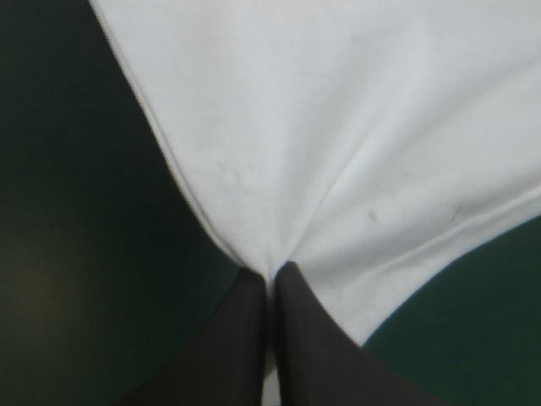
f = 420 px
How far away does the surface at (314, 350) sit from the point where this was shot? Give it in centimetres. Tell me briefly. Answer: Measured from the camera, the surface at (314, 350) is 7.4 centimetres away.
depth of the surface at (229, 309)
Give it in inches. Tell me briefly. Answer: The surface at (229, 309) sits 3.5 inches from the camera.
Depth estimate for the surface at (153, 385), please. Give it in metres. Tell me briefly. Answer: The surface at (153, 385) sits 0.064 metres from the camera.
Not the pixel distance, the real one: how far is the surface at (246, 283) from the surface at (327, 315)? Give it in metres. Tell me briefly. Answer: The estimated distance from the surface at (327, 315) to the surface at (246, 283) is 0.022 metres.
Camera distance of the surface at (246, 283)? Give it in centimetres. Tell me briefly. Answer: The z-distance from the camera to the surface at (246, 283) is 10.0 centimetres.
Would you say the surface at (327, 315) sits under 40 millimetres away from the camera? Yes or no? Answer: no
